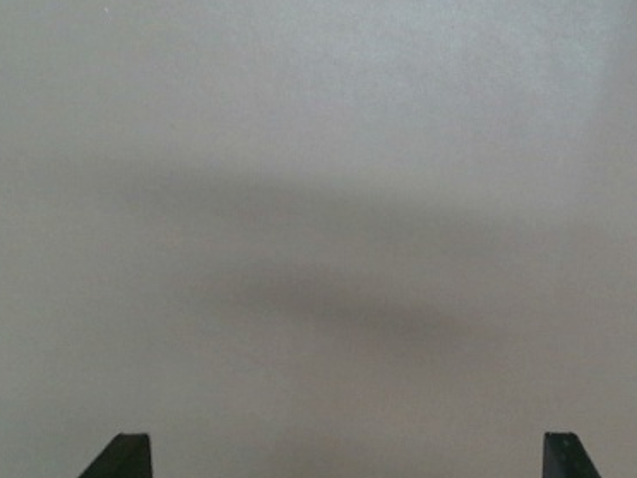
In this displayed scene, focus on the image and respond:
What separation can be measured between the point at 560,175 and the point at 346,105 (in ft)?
0.583

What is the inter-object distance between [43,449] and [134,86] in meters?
0.318

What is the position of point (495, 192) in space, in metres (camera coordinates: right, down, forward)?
(0.141, -0.037, 0.515)

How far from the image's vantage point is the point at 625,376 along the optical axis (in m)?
0.536

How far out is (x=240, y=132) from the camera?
1.721 ft

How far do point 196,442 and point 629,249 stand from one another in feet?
1.295

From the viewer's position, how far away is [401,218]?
0.527 metres

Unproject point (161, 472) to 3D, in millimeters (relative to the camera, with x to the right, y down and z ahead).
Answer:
(-131, 197, 594)

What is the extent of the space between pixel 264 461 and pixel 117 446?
455 mm

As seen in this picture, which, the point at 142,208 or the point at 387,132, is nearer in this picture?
the point at 387,132

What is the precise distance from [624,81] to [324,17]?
23.7cm

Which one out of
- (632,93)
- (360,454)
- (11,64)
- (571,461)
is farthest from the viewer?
(360,454)

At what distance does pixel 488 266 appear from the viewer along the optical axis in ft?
1.732

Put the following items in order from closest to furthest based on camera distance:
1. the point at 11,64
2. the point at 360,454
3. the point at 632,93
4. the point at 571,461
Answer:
the point at 571,461 < the point at 632,93 < the point at 11,64 < the point at 360,454

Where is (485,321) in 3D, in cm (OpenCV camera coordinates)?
(13.7, 6.7, 53.8)

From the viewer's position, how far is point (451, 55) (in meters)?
0.495

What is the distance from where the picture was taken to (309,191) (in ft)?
1.736

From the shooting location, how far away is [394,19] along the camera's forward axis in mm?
493

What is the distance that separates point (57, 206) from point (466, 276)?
0.332 m

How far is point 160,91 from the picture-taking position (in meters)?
0.523

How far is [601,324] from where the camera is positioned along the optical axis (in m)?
0.529

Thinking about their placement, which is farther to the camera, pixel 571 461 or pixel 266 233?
pixel 266 233
